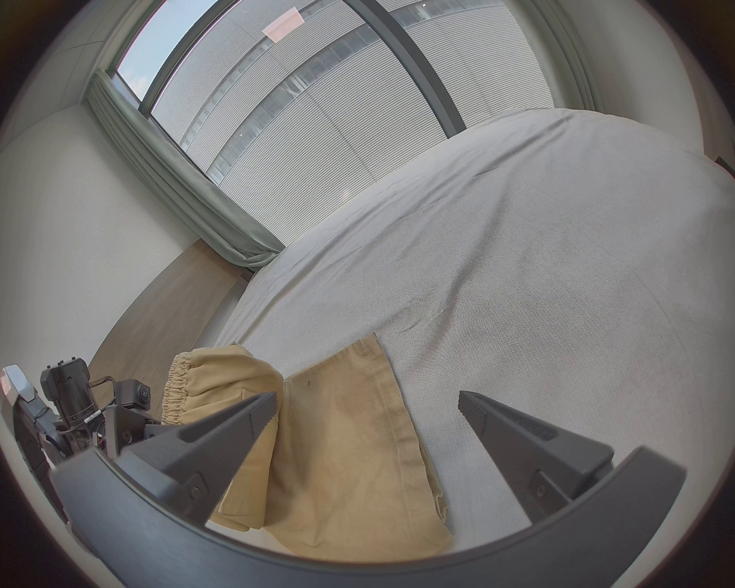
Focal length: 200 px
- If I drew a straight line from the surface at 366,382 to the surface at 520,334, how long would it be?
- 176 mm
- What's the camera-distance offset of the surface at 366,382 beyond the surface at 502,316?
- 49 mm
- Quick one: depth of the surface at 372,249?
- 449 mm
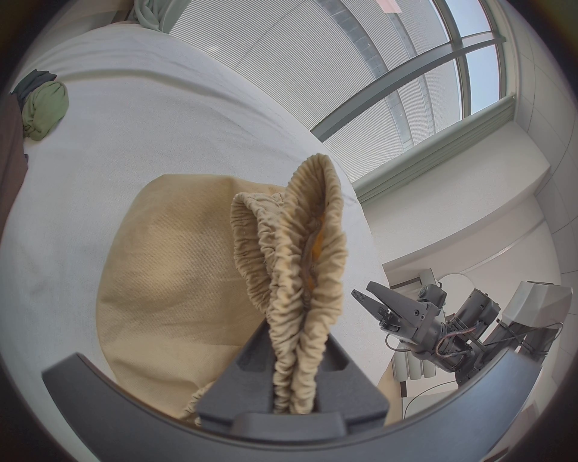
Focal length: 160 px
- If I drew a straight line from the surface at 290,93 to the surface at 242,103, how long would it be?
- 739 mm
- What's the camera-distance offset of the surface at 290,93 beyond the surface at 242,103?
- 461 mm
- Quick one: depth of the surface at 198,153?
- 234 mm
